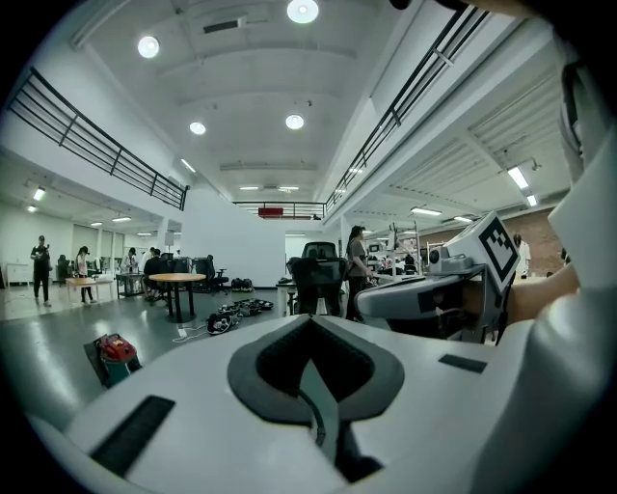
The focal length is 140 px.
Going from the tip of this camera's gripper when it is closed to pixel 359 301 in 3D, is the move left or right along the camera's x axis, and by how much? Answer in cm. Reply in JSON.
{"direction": "right", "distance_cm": 4.0}

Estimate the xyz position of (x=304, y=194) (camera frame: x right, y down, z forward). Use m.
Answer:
(-0.267, -3.299, 9.459)

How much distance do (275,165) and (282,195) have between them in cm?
249.4

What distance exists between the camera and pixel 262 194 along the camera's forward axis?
9145 millimetres

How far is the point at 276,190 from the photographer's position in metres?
9.192

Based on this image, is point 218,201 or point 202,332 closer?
point 202,332

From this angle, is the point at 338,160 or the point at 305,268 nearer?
the point at 305,268

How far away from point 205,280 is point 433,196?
6.915 meters

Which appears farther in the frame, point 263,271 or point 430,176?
point 263,271

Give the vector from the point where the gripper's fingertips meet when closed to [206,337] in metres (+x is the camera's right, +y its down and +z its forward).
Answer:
(-1.400, 1.235, 1.452)

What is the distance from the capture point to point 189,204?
4611mm

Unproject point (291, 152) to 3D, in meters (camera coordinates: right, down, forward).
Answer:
(-0.753, -4.149, 6.014)

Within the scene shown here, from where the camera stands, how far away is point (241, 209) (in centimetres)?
490.6

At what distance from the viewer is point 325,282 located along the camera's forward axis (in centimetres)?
134.0

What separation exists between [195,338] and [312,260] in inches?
76.19

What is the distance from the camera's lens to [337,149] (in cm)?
481.5

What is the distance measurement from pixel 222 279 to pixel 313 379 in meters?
3.957

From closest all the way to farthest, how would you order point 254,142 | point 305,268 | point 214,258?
point 305,268 → point 214,258 → point 254,142

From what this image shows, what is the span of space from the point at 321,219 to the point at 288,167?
10.734 ft

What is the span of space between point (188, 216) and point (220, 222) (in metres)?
1.417

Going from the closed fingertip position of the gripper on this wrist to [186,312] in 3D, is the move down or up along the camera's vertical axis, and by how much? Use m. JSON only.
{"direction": "down", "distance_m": 1.307}

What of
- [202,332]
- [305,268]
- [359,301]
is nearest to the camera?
[359,301]

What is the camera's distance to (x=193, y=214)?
14.997ft

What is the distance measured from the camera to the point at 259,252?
191.11 inches

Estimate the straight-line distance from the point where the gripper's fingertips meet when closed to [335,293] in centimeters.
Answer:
135.8

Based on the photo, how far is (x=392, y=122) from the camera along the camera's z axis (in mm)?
2031

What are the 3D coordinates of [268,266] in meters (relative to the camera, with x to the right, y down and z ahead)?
(-1.359, 0.794, 4.867)
